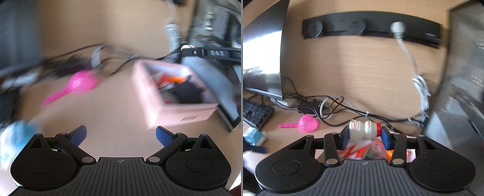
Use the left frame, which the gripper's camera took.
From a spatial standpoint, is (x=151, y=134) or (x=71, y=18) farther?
(x=71, y=18)

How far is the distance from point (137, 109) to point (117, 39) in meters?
0.267

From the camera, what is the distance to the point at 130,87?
1.108ft

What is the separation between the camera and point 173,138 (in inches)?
3.72

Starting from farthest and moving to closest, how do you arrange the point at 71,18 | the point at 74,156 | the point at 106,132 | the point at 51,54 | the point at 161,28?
the point at 161,28, the point at 51,54, the point at 71,18, the point at 106,132, the point at 74,156

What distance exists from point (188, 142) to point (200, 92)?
0.770ft

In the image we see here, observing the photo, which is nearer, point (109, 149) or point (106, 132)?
point (109, 149)

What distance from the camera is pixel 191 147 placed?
80 mm

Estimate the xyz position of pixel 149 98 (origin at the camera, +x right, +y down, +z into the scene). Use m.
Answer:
(0.061, -0.004, 0.240)

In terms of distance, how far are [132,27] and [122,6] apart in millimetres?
93

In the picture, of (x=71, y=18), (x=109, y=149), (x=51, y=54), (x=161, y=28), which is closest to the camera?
(x=109, y=149)

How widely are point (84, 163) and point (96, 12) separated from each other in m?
0.397

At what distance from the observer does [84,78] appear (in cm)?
30.6

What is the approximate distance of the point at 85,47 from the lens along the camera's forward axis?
0.357 m

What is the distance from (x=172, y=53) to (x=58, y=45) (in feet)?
1.536

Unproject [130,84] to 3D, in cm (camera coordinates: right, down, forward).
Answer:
(2.9, -4.6, 34.8)

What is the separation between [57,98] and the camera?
0.272 metres

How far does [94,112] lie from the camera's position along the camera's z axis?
0.842 feet

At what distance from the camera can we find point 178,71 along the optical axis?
36.7 centimetres

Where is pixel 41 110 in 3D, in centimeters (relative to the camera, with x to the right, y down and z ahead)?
(-20.5, 2.7, 23.7)

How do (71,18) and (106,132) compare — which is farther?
(71,18)

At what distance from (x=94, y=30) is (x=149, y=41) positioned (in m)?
0.220

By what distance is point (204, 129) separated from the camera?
0.812ft
